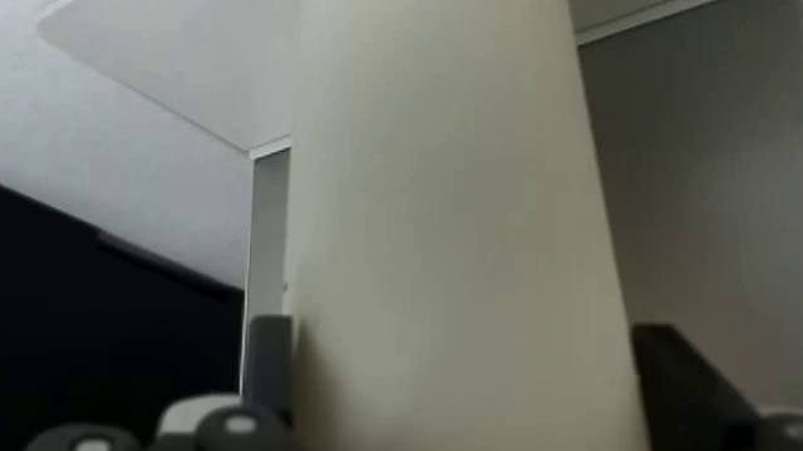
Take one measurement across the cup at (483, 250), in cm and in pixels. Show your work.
Real size ≈ 6.0 cm
Edges: (284, 304), (607, 217)
Apparent size = sqrt((607 - 284)^2 + (304 - 217)^2) = 335 px
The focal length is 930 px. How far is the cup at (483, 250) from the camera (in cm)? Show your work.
Distance = focal length * real size / apparent size = 930 * 6.0 / 335 = 16.7 cm
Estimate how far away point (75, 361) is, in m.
0.422
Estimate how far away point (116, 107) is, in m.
0.344
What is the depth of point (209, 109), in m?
0.299
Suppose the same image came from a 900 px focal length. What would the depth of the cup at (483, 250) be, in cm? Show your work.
Distance = focal length * real size / apparent size = 900 * 6.0 / 335 = 16.1 cm
